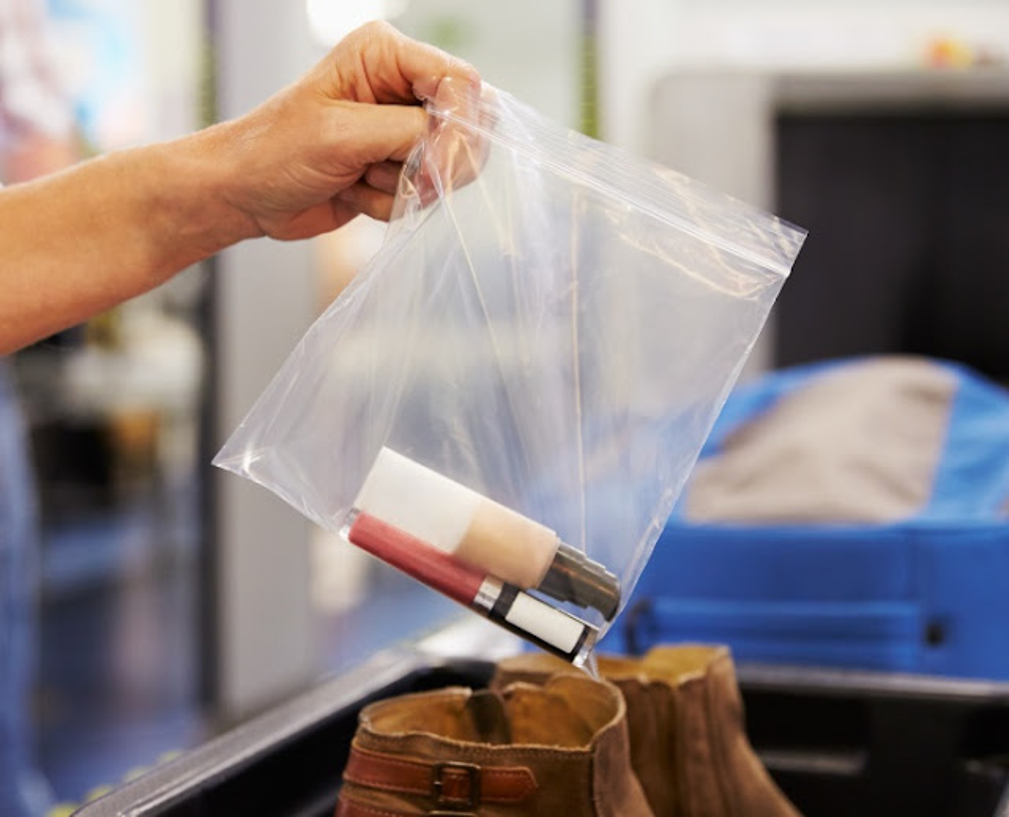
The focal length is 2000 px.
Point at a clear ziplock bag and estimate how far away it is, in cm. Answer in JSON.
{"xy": [522, 371], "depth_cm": 85.9}
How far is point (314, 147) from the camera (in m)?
0.878
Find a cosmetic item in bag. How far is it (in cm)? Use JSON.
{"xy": [481, 533], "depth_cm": 78.5}
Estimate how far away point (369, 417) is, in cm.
83.4
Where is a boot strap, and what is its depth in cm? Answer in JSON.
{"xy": [440, 779], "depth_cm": 79.6}
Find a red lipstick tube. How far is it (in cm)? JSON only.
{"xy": [475, 587], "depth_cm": 78.5}
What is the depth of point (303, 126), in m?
0.875
